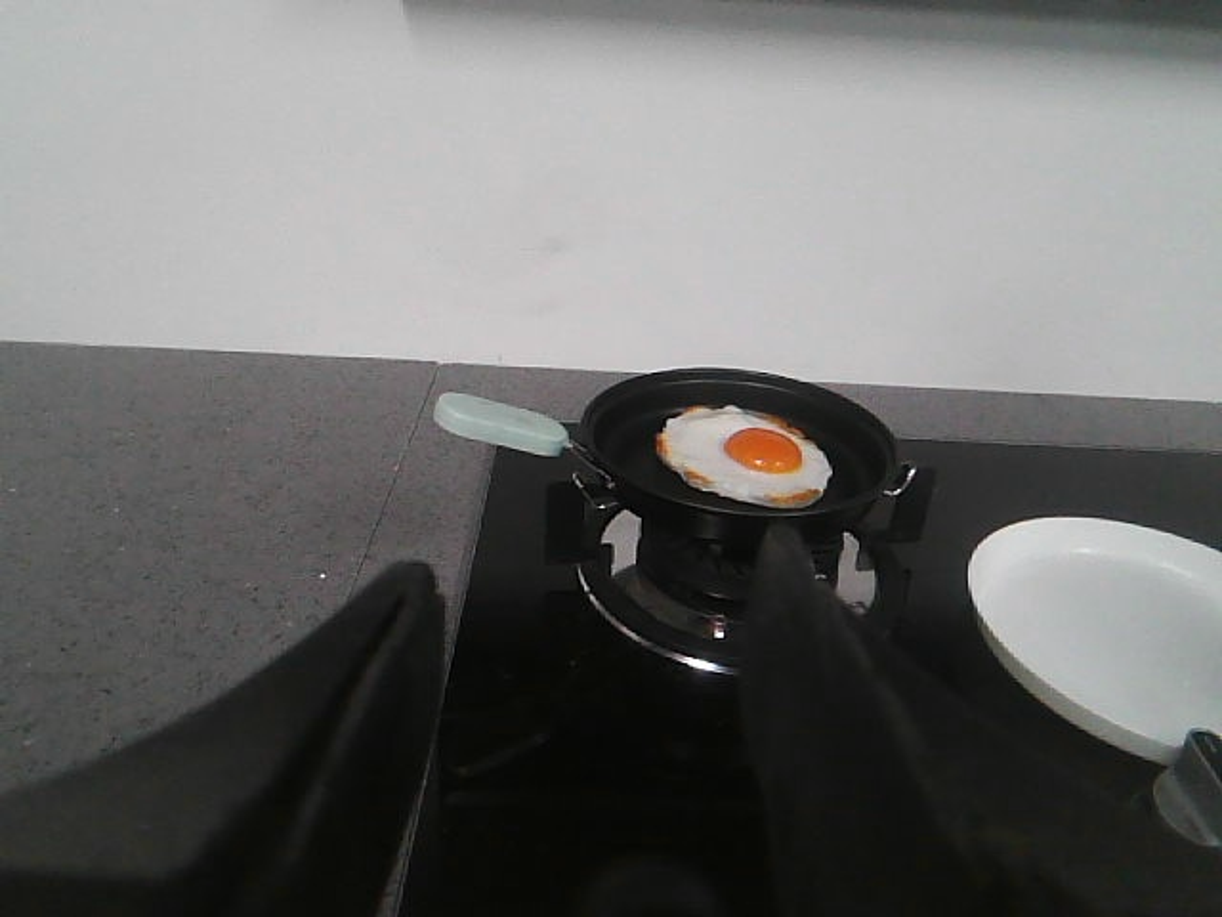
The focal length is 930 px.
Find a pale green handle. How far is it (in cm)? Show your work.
Position in the image: (501, 423)
Edges: (433, 408), (568, 442)
Span in pixels = √((568 - 433)² + (442 - 408)²) = 139 px
Physical span ≈ 6.5 cm
Distance = focal length × physical span / span in pixels = 930 × 6.5 / 139 = 43.5 cm
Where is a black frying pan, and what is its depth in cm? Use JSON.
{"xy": [741, 522], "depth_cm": 41.5}
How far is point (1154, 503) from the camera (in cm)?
61.3
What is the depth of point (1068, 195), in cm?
70.1
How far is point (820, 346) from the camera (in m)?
0.761
